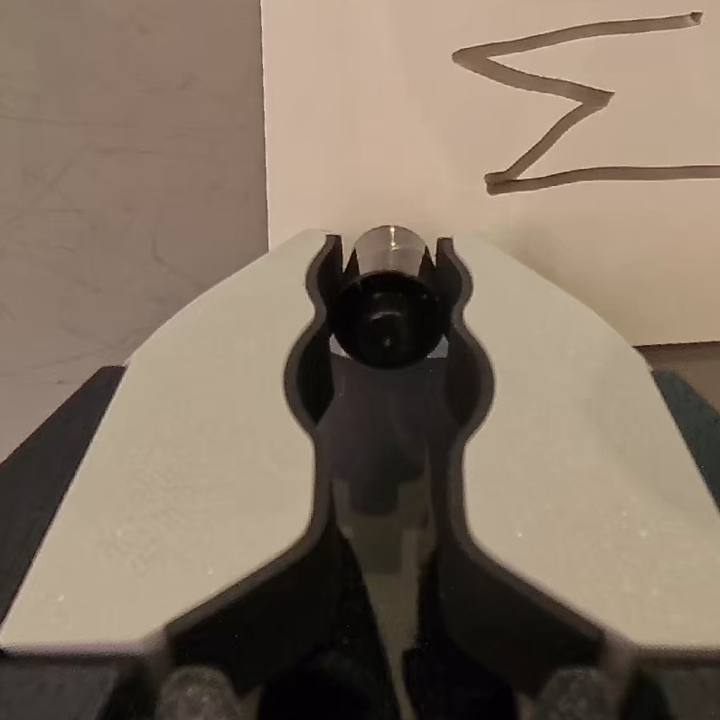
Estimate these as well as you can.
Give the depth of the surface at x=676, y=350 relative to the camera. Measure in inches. 5.6in or so.
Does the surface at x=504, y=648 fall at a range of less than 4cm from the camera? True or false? false
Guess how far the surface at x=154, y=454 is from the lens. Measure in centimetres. Roughly 8.3cm.
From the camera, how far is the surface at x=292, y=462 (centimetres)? 8.1cm.
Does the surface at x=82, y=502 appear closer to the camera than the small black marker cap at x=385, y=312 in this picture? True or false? true
